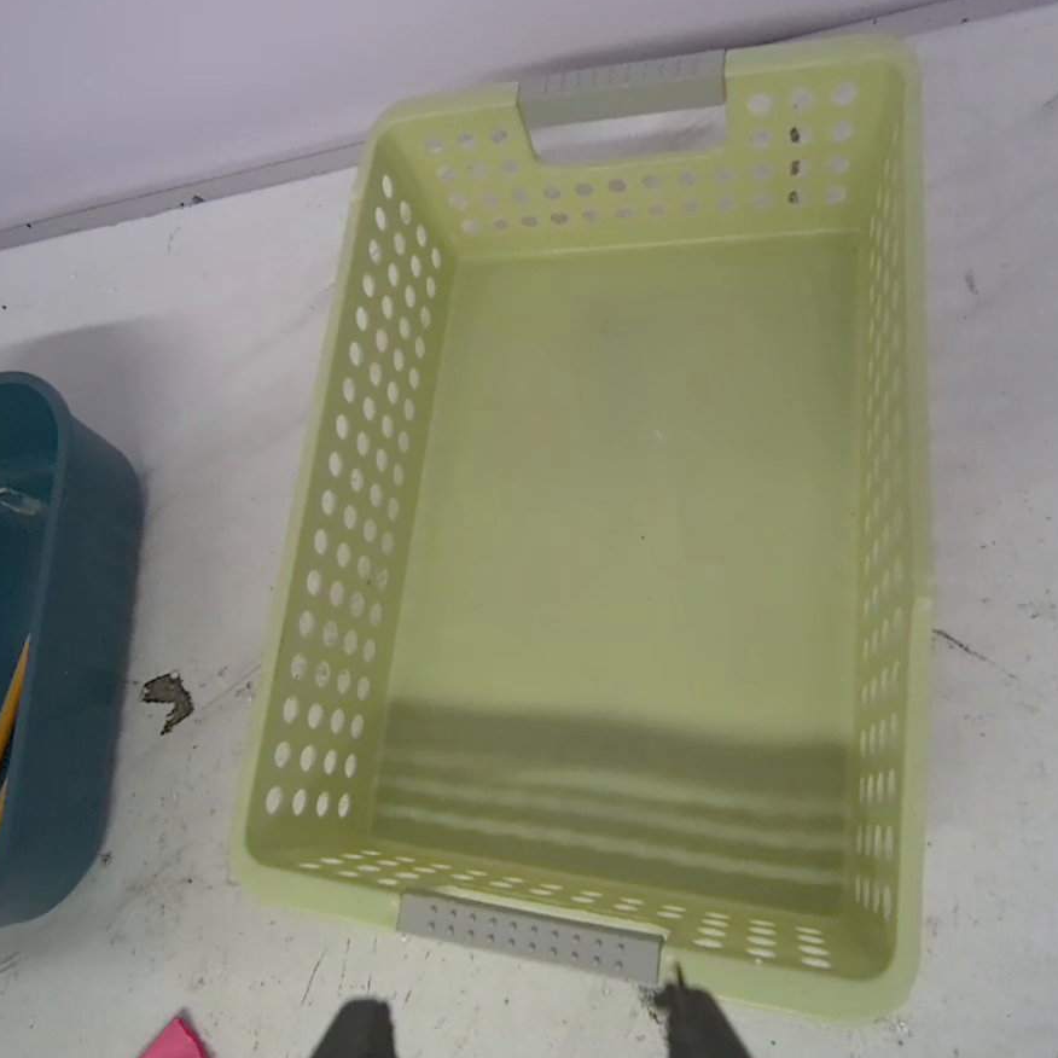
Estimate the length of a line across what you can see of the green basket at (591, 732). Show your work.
Physical size ~ 29.2 cm
Edge pixels: (564, 961), (723, 56)
Size in the image = sqrt((723 - 564)**2 + (961 - 56)**2) = 919 px
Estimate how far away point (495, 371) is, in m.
0.382
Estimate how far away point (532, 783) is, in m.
0.329
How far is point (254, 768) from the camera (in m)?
0.276
